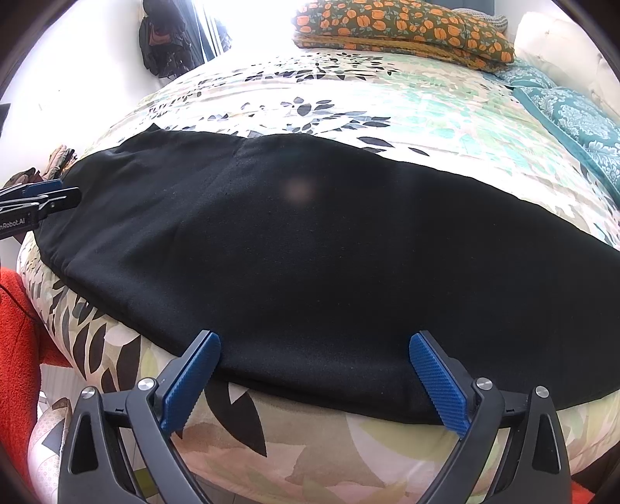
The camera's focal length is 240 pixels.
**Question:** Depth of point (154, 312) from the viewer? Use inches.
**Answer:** 4.6 inches

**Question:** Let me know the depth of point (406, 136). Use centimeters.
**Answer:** 22.1 centimeters

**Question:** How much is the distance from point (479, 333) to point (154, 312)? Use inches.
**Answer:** 7.1 inches

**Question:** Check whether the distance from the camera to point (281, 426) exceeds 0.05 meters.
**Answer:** yes

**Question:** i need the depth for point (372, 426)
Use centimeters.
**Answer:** 8.8 centimeters

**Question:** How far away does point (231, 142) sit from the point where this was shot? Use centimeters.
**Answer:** 19.7 centimeters

